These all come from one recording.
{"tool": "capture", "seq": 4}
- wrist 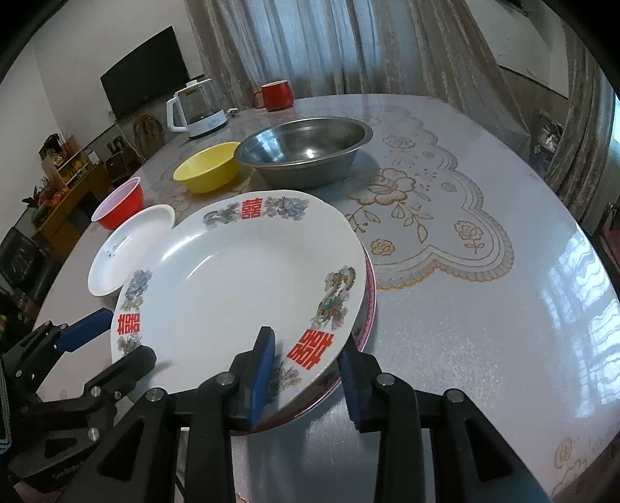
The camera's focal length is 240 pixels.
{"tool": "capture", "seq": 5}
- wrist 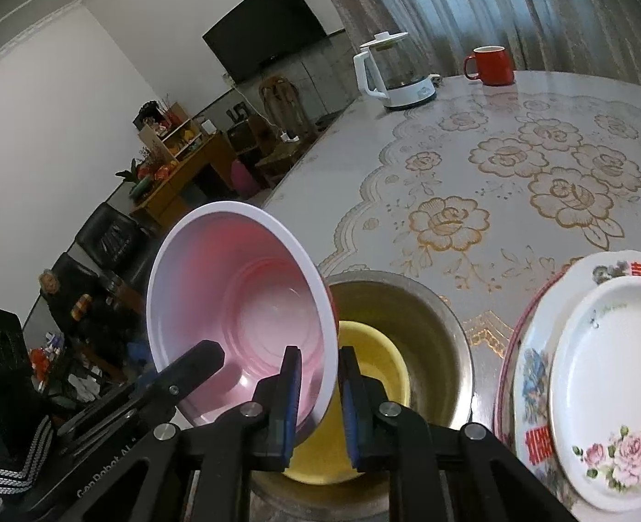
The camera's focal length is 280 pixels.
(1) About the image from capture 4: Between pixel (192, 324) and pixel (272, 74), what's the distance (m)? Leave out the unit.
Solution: 1.887
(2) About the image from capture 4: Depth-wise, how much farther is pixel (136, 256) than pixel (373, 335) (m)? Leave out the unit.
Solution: 0.101
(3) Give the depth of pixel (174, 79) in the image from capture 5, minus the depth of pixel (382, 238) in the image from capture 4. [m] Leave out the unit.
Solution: 2.080
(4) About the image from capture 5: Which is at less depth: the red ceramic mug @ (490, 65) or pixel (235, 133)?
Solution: red ceramic mug @ (490, 65)
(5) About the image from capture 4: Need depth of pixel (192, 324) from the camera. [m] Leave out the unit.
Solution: 0.165
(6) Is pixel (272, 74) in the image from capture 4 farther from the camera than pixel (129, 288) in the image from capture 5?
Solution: No.
